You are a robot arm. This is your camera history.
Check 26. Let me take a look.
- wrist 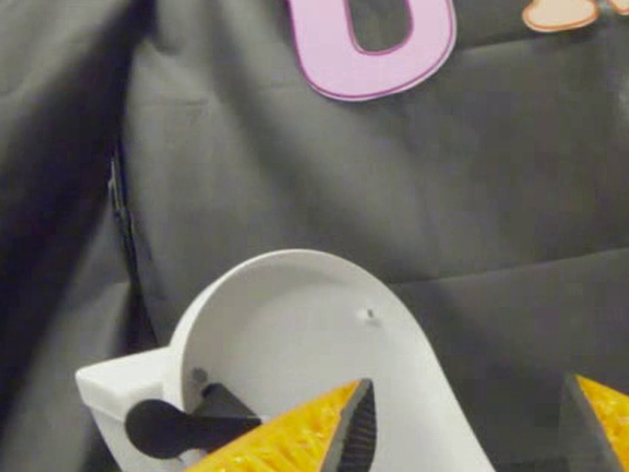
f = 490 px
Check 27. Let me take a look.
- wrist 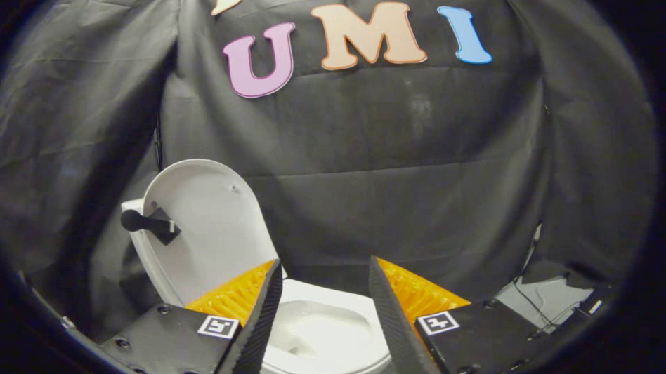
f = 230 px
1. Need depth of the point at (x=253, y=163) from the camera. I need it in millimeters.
around 765 mm
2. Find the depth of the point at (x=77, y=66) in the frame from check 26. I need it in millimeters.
around 729 mm
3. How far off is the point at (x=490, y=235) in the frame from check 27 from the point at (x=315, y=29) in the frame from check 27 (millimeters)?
around 1016 mm
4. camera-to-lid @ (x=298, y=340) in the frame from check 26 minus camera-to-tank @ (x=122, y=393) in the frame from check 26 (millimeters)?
around 122 mm
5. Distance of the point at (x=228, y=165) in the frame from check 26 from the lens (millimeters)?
around 810 mm
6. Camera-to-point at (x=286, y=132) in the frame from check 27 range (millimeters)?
around 724 mm
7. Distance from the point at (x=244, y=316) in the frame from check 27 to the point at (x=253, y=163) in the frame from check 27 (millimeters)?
around 740 mm
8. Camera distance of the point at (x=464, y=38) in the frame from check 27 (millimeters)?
around 522 mm
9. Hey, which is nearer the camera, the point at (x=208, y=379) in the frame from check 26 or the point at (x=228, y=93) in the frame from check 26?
the point at (x=208, y=379) in the frame from check 26
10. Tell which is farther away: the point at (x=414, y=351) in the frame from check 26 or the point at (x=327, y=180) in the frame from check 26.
the point at (x=327, y=180) in the frame from check 26
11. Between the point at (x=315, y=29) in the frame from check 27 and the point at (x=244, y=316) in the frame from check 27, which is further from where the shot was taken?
the point at (x=315, y=29) in the frame from check 27
